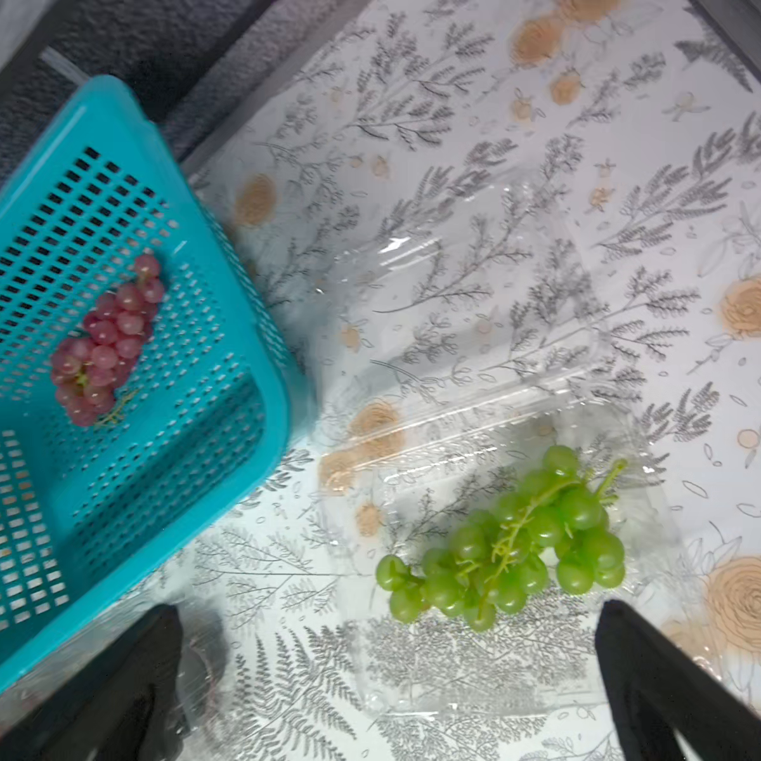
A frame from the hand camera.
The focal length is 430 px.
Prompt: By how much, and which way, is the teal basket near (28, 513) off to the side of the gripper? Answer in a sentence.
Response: The lateral offset of the teal basket near (28, 513) from the gripper fingertips is 32.3 cm left.

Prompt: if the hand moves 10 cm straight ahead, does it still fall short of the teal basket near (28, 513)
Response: Yes.

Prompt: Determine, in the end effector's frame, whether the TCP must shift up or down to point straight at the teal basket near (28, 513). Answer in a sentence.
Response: In the gripper's own frame, the vertical direction toward the teal basket near (28, 513) is down.

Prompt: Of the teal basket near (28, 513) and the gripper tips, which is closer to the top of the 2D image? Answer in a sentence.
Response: The teal basket near (28, 513) is closer to the top edge than the gripper tips.

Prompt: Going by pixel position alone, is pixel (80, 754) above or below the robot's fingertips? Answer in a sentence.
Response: In the photo, pixel (80, 754) is below the robot's fingertips.

